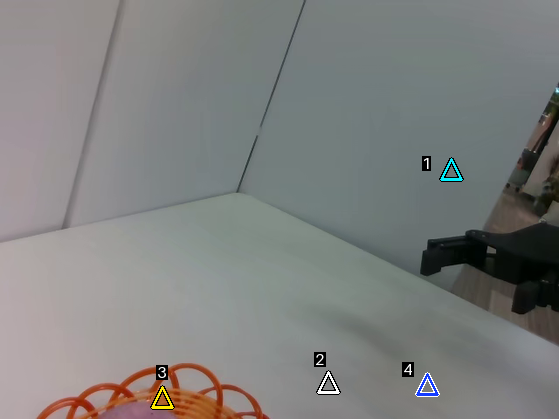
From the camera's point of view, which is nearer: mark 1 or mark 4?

mark 4

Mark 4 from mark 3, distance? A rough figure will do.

0.30 meters

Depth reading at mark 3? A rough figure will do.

0.34 meters

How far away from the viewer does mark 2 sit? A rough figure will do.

0.47 meters

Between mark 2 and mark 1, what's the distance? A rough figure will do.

0.45 meters

